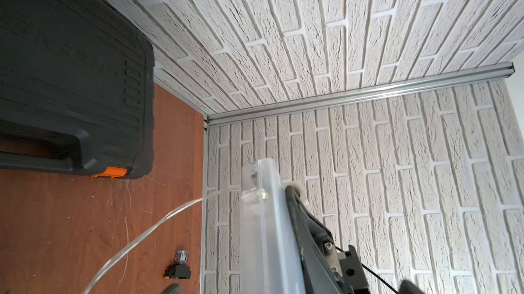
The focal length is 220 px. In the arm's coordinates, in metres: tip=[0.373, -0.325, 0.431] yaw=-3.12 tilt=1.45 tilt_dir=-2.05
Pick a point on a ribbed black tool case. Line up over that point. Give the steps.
Ribbed black tool case: at (61, 63)
Spot straight below the gripper: left of the picture
Error right in the picture ≈ -0.005 m, ignoring height (the point only appears right of the landing spot because of the viewpoint)
Error up in the picture ≈ 0.267 m
Picture right, in the arm's axes = (cos(yaw), sin(yaw)) = (cos(-3.12), sin(-3.12)) = (-1.000, -0.022)
Picture up, in the arm's axes = (-sin(yaw), cos(yaw)) = (0.022, -1.000)
Move = error right * picture right + error up * picture up = -0.005 * (-1.000, -0.022) + 0.267 * (0.022, -1.000) = (0.011, -0.267) m
New position = tip + move = (0.373, -0.325) + (0.011, -0.267) = (0.384, -0.592) m
Length of the move = sqrt(0.011^2 + (-0.267)^2) = 0.267 m
Already lined up (within 0.02 m)? 0.267 >= 0.02, so no
